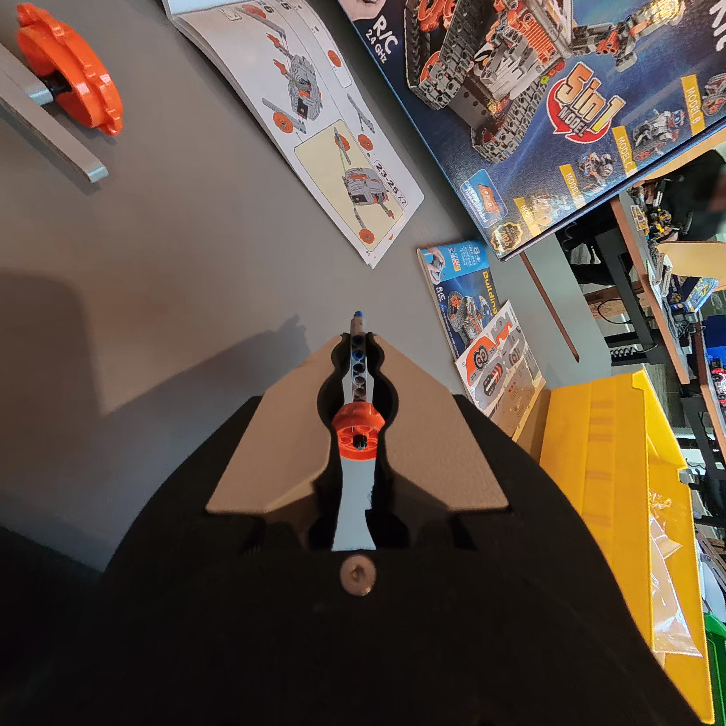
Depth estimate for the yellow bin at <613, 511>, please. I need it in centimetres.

The depth is 28.9cm.

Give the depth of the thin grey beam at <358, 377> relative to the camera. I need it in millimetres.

The depth is 156mm.

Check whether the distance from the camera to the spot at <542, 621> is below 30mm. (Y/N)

N

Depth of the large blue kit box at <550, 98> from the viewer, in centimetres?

25.5cm from the camera.

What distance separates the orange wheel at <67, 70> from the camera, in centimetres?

Estimated at 11.9cm.

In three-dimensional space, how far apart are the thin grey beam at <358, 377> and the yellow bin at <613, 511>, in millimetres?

Straight line: 304mm.

